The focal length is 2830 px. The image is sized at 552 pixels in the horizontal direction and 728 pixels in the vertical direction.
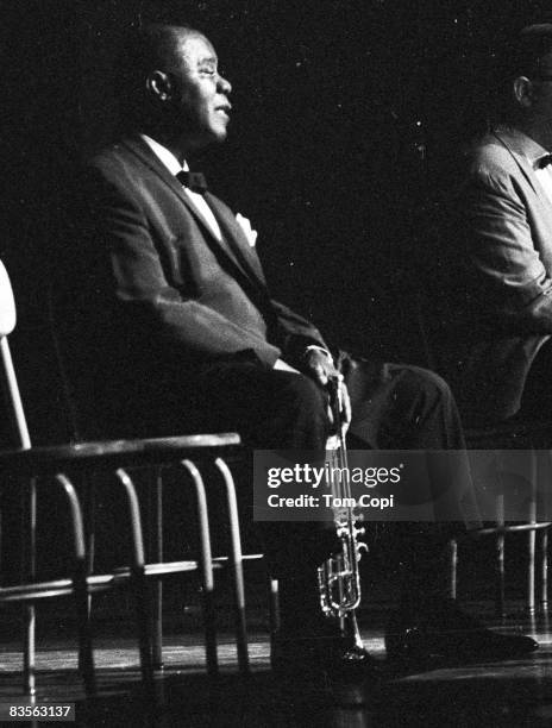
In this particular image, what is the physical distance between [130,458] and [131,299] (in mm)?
1076

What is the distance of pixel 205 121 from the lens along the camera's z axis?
5387 mm

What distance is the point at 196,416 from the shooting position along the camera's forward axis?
4781mm

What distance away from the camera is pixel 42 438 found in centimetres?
777

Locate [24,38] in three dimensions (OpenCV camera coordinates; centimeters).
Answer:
(-70, -91, 791)

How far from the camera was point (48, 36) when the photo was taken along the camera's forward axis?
7887 mm

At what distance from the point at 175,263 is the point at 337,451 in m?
0.48

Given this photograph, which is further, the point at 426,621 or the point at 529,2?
the point at 529,2

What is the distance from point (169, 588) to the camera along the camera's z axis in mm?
7977

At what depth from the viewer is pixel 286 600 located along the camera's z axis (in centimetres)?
462

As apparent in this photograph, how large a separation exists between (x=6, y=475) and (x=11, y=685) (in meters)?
1.12

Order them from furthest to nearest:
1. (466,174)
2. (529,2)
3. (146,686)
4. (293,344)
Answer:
1. (529,2)
2. (466,174)
3. (293,344)
4. (146,686)

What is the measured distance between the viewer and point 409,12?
25.9 ft

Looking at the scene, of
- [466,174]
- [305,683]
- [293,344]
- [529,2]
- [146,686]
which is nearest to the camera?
[146,686]

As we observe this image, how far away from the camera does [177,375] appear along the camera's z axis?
15.9 feet

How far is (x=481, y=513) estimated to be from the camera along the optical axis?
7227 millimetres

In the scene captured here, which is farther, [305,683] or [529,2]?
[529,2]

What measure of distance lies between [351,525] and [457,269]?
1.45 meters

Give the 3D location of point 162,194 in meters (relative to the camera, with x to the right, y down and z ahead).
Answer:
(-0.21, -0.31, 5.15)

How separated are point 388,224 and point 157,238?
3.04 metres

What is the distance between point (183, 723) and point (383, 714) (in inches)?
10.2

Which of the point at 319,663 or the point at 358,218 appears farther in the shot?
the point at 358,218

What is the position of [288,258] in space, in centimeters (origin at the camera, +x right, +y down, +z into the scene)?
(4, -30, 808)
